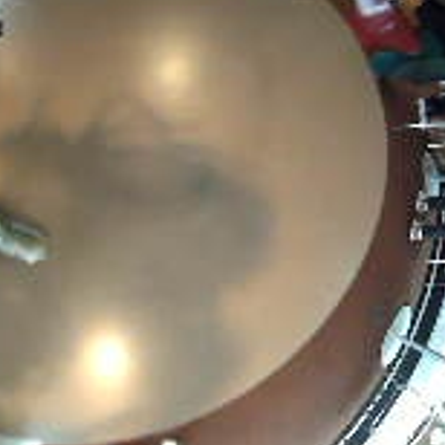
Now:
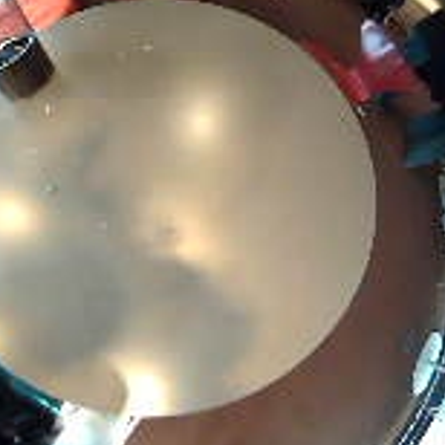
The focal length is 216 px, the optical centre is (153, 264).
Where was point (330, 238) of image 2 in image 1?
[328, 179]
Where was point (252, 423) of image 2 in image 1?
hidden
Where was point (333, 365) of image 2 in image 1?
hidden
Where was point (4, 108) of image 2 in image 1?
out of view
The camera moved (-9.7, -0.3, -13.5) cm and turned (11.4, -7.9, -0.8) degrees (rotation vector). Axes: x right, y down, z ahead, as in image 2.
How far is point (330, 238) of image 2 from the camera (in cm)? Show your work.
Same point in image 1: (328, 179)
Lens distortion: too large to triangulate
Depth by eye: about 27.3 cm
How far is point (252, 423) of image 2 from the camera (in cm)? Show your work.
Same point in image 1: hidden, so can't triangulate
Depth by eye: about 102.6 cm
